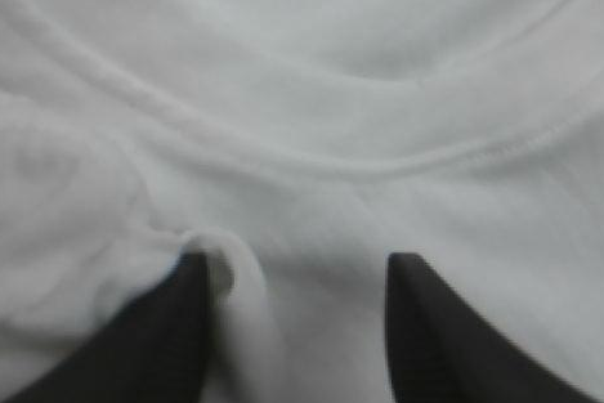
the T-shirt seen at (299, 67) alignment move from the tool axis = Left by 1 millimetre and up by 36 millimetres
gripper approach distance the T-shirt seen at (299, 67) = 34 millimetres
